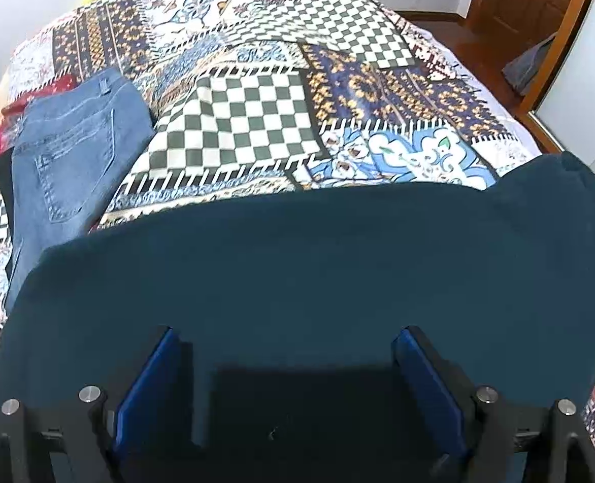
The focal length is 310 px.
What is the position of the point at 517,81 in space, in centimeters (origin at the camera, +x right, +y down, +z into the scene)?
(115.5, -84.1, 116.8)

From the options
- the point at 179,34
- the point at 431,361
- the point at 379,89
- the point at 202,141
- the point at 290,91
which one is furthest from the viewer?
the point at 179,34

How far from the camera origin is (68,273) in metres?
0.15

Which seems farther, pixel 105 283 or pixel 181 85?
pixel 181 85

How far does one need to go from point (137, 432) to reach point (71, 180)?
0.982 ft

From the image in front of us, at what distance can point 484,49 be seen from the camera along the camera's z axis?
141.5cm

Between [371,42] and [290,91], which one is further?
[371,42]

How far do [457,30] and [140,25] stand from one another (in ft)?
6.58

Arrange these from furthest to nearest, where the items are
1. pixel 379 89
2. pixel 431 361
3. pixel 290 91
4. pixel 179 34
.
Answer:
pixel 179 34
pixel 379 89
pixel 290 91
pixel 431 361

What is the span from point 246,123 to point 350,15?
302mm

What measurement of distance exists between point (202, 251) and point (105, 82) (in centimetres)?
34.9

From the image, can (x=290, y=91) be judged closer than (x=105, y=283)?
No

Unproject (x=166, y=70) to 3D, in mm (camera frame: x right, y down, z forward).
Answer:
(-172, -229, 344)

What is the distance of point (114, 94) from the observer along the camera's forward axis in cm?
30.6

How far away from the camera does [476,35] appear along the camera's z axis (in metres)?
1.51

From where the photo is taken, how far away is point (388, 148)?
28.9 cm

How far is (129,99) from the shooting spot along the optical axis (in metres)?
0.29

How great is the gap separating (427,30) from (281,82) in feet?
6.07

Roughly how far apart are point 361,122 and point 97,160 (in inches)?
10.59

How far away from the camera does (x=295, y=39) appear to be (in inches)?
11.87

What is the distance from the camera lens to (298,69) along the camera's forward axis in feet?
0.90

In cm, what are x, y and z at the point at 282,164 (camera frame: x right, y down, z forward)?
(-1.2, -6.3, 25.0)

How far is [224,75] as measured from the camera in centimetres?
25.1
